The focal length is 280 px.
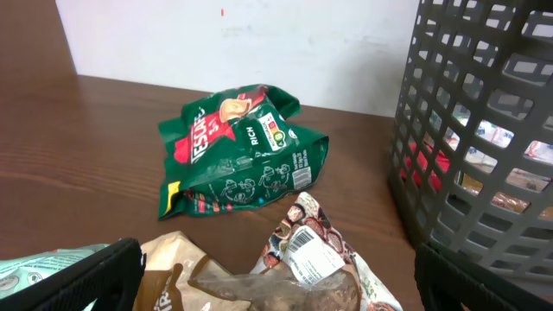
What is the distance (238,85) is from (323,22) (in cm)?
22.3

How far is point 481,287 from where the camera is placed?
63 mm

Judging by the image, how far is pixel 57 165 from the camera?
1.247 feet

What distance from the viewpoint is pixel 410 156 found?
0.326 m

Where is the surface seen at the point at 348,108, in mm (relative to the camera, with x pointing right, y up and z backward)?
(154, 105, -619)

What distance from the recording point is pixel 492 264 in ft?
0.857

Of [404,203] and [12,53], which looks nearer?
[404,203]

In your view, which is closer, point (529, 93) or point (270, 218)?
point (529, 93)

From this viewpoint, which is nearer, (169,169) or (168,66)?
(169,169)

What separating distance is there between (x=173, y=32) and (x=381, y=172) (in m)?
0.496

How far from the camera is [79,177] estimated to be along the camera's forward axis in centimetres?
36.4

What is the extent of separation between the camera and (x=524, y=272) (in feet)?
0.845

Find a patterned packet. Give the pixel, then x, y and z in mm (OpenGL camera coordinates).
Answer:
[315, 250], at (31, -80, -236)

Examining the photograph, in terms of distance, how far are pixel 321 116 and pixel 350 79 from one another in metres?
0.097

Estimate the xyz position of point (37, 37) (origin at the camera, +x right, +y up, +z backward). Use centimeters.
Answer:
(-48.5, 23.8, -55.8)

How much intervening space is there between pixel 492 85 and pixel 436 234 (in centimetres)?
14.9

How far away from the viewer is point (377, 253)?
306 millimetres

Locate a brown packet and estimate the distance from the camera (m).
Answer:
(173, 268), 0.222 m

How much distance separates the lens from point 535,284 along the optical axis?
0.268 m
